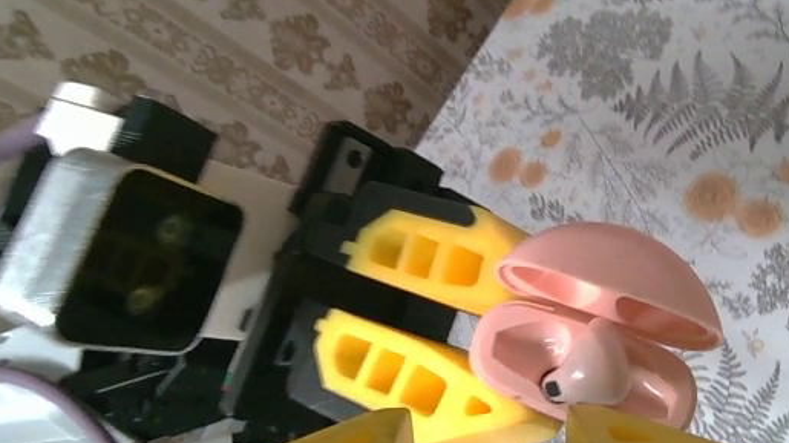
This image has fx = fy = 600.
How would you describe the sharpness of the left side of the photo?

Somewhat blurry.

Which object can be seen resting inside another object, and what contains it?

A pink earbud is inside the open pink case.

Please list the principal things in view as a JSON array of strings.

["earbud case", "earbud", "robotic gripper", "patterned tablecloth", "patterned wallpaper"]

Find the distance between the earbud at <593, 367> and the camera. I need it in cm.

Looks like 11.8 cm.

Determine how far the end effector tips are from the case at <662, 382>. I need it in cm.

I estimate 4.7 cm.

